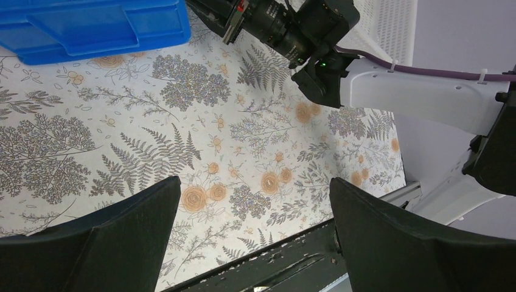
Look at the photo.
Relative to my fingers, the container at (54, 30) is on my left.
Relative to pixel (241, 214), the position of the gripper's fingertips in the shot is higher.
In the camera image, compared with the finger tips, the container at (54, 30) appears higher.
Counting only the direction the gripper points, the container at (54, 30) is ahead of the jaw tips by 7.5 in.
